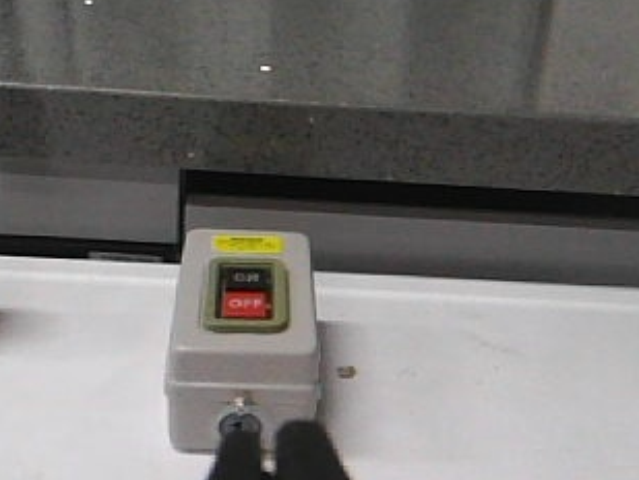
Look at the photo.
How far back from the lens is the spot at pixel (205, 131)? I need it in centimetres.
49.0 cm

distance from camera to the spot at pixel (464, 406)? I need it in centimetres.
43.9 cm

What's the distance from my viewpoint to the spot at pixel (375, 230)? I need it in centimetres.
53.2 cm

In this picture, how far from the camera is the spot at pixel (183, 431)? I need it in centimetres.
39.2 cm

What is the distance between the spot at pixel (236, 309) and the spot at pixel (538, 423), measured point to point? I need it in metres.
0.139 m

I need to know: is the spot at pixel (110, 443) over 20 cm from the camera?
yes

